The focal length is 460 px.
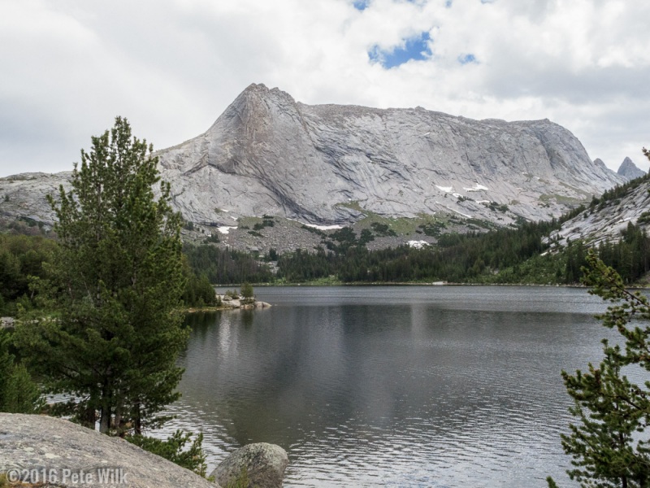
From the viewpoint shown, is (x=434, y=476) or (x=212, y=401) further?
(x=212, y=401)

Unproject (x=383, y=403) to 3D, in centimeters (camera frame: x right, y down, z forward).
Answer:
(513, 1409, 4031)

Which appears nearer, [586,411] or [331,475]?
[331,475]

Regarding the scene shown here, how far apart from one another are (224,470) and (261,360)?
121 ft

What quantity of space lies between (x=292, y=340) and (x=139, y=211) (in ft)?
187

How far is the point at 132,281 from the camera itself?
71.7 feet

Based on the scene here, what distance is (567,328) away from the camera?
78125 millimetres

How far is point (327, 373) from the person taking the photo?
51.7 m

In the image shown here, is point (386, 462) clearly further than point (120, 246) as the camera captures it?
Yes

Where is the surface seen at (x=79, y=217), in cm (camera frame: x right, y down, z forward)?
(-1205, -129, 2239)

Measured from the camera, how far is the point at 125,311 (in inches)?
802

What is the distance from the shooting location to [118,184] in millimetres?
22953

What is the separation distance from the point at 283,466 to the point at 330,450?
706 cm

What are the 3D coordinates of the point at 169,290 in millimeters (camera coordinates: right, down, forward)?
(-7479, 2246, 21953)

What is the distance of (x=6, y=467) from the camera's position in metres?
8.60

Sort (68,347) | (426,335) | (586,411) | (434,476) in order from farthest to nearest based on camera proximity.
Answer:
1. (426,335)
2. (586,411)
3. (434,476)
4. (68,347)

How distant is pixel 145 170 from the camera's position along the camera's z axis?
23156mm

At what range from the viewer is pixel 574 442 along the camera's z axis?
14922 millimetres

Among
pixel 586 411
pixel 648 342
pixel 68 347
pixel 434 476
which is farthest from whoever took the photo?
pixel 586 411

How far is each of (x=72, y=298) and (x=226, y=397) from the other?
24.4m

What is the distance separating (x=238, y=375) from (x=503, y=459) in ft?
102

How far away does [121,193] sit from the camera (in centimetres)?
2288

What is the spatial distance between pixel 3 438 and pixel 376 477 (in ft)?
70.8
